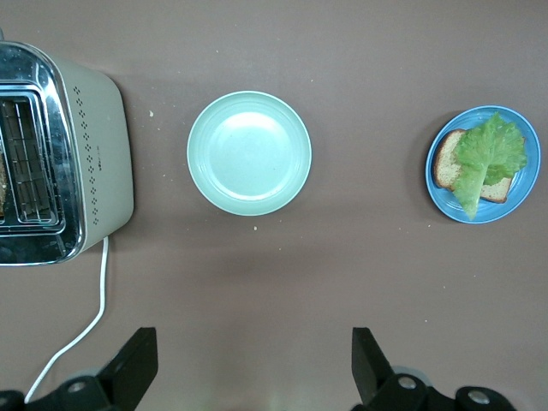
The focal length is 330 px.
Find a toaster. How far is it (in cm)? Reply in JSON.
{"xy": [67, 180], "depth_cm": 37.0}
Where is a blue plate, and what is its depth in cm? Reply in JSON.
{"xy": [490, 211], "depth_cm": 58.3}
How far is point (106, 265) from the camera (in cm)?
58.1
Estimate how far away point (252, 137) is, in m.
0.541
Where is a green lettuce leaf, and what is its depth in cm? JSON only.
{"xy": [490, 151], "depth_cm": 52.7}
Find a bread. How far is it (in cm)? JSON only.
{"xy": [446, 166], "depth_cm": 55.6}
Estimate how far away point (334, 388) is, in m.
0.665
